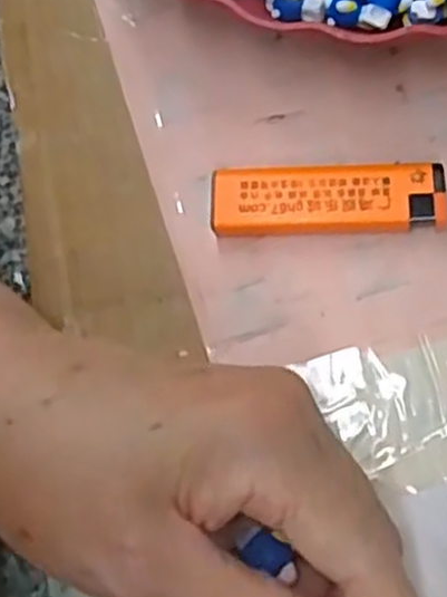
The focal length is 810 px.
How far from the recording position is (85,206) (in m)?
0.30

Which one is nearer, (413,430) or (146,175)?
(413,430)

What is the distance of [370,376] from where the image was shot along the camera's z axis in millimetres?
274

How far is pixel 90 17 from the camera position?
0.31 m

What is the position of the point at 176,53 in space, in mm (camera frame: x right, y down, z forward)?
(-19, -94, 306)

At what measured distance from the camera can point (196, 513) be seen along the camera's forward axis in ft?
0.69

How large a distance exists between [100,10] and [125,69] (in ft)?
0.09

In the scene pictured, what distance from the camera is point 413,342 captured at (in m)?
0.27

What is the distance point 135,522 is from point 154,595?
0.02 meters

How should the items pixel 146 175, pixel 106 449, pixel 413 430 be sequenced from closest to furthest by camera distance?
pixel 106 449 → pixel 413 430 → pixel 146 175

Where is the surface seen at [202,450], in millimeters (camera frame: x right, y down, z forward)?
(-4, 35, 207)

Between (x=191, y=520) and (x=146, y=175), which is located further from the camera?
(x=146, y=175)

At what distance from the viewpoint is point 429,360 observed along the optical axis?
27.1 cm

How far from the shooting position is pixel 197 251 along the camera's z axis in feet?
0.96

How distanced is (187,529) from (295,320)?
90 mm

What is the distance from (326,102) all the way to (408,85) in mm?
32

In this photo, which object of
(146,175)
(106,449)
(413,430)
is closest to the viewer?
(106,449)

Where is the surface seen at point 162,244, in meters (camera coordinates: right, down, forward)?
(-0.022, -0.020, 0.295)

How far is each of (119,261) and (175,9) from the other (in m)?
0.10

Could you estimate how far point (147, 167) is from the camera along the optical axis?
301mm

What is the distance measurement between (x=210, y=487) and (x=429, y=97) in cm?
16.2

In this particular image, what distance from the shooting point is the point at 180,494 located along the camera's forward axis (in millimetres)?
209

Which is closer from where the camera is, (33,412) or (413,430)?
(33,412)
